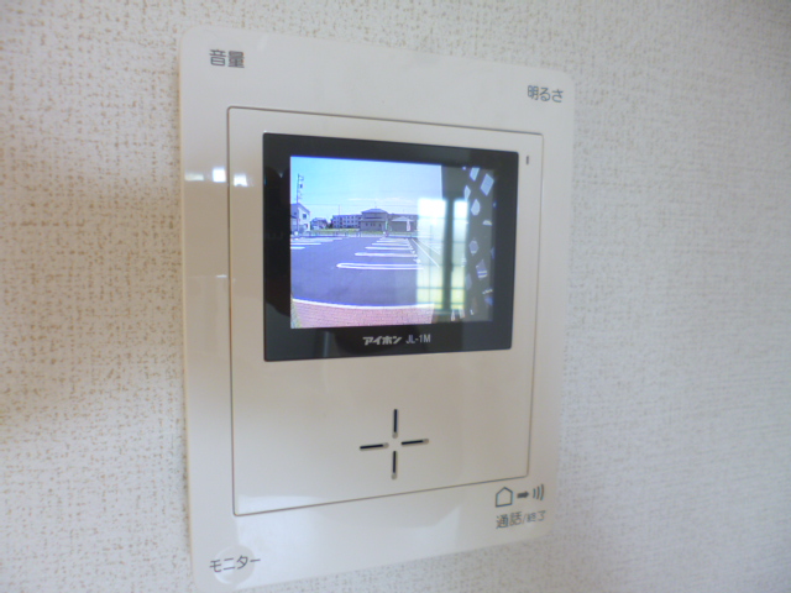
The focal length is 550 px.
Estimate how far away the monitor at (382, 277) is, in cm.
18.6
